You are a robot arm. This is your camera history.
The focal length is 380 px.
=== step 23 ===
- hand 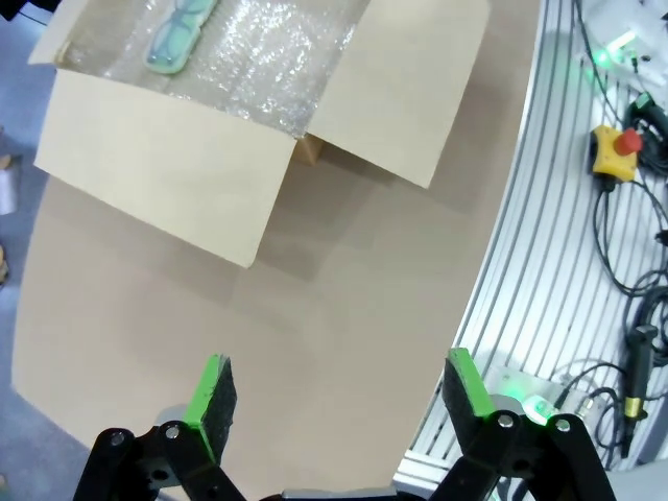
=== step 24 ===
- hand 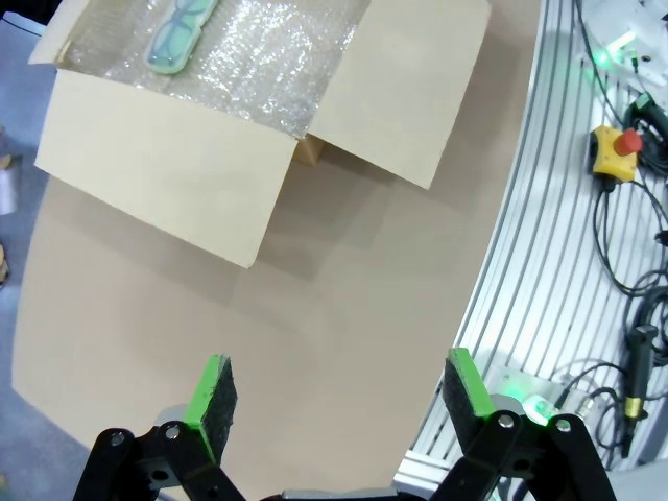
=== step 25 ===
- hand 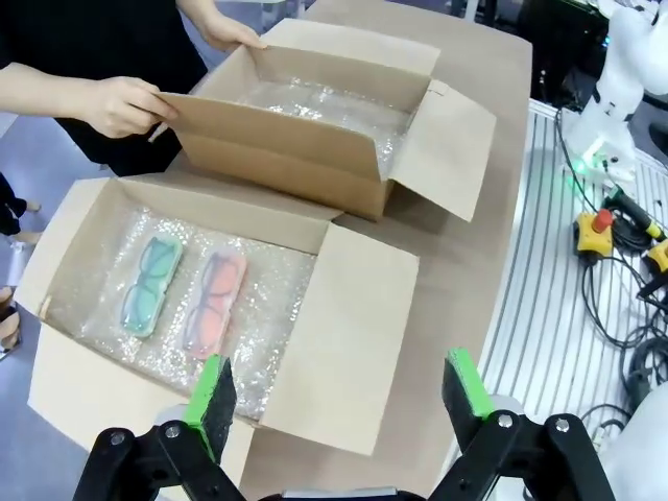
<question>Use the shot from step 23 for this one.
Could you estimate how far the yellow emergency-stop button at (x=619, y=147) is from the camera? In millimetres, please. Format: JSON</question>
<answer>{"answer_mm": 468}</answer>
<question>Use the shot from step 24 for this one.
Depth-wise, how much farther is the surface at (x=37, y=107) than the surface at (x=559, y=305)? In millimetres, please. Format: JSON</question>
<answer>{"answer_mm": 739}</answer>
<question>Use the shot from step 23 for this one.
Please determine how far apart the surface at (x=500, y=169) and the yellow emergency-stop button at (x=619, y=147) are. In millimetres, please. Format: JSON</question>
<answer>{"answer_mm": 282}</answer>
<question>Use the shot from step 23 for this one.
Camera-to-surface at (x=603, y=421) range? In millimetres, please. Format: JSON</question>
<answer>{"answer_mm": 515}</answer>
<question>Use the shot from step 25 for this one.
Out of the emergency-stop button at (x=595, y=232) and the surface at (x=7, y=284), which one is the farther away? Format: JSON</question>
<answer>{"answer": "surface at (x=7, y=284)"}</answer>
